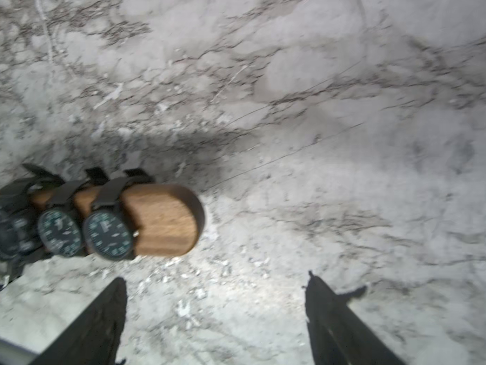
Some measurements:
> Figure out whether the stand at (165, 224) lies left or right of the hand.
left
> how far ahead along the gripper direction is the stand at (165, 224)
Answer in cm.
7.0
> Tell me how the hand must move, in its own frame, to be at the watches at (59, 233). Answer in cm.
12.7 to the left; 4.5 down; 7.9 forward
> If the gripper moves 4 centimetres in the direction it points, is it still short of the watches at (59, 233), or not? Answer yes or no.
Yes.
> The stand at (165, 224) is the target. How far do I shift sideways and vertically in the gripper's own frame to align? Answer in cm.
3.8 to the left; 2.8 down
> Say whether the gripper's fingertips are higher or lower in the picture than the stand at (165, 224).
Lower.
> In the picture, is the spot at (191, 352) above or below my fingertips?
Below.
